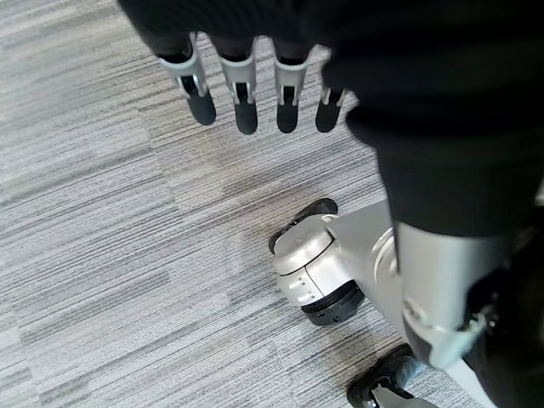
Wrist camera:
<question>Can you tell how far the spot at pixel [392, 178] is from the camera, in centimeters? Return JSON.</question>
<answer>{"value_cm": 7.2}</answer>
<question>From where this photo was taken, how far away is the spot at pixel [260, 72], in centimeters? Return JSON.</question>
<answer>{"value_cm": 67.4}</answer>
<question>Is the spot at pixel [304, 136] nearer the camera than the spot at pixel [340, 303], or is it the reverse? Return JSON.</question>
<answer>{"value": "spot at pixel [340, 303]"}</answer>
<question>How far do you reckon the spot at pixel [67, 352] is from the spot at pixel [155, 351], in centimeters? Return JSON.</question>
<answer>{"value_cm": 17.3}</answer>
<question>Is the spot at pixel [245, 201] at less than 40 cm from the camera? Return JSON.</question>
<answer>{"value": false}</answer>
